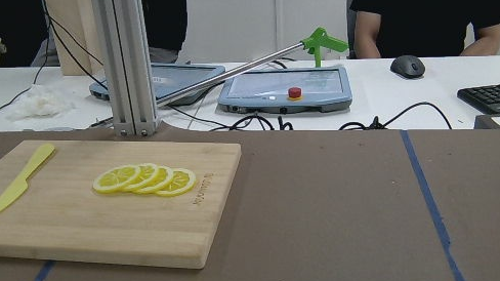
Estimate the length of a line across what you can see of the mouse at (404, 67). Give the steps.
True size ≈ 8.4 cm
Endpoints: (390, 67), (424, 67)
Size in the image = 424 - 390 = 34 px
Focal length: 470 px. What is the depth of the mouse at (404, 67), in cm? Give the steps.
Depth = focal length * true size / size in the image = 470 * 8.4 / 34 = 116.1 cm
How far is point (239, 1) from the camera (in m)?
2.51
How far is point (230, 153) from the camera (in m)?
0.63
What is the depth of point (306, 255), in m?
0.47
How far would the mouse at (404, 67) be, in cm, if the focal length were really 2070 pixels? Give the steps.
Depth = focal length * true size / size in the image = 2070 * 8.4 / 34 = 511.4 cm
